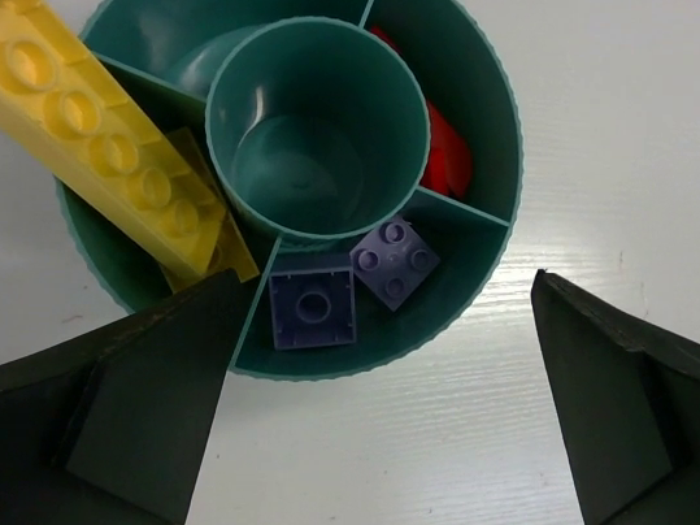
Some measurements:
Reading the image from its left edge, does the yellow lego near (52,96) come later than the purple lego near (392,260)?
no
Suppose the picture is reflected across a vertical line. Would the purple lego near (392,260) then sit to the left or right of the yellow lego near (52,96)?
left
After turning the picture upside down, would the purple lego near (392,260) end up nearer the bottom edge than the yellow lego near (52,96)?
no
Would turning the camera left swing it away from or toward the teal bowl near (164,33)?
toward
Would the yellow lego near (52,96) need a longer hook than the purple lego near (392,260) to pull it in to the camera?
no
